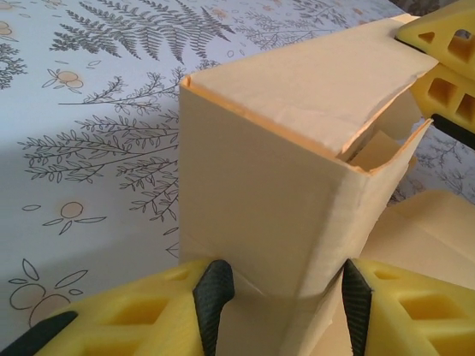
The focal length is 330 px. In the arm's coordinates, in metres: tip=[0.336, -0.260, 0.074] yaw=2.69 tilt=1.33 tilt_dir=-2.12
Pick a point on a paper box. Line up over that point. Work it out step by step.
Paper box: at (293, 165)
Where the gripper would land: (283, 273)
Gap right in the image ≈ -0.013 m (measured parallel to the ground, though from here the point appears right of the landing spot)
Gap up in the image ≈ 0.000 m
Image right, in the arm's axes = (cos(yaw), sin(yaw)) = (cos(2.69), sin(2.69)) = (-0.900, 0.436)
Image up, in the arm's axes = (-sin(yaw), cos(yaw)) = (-0.436, -0.900)
Move = gap right × image right + gap up × image up = -0.013 × (-0.900, 0.436) + 0.000 × (-0.436, -0.900) = (0.012, -0.006) m
Target = tip + move = (0.336, -0.260) + (0.012, -0.006) = (0.348, -0.266) m
Distance to move = √(0.012² + (-0.006)²) = 0.013 m
Already lined up (within 0.02 m)? 0.013 < 0.02, so yes
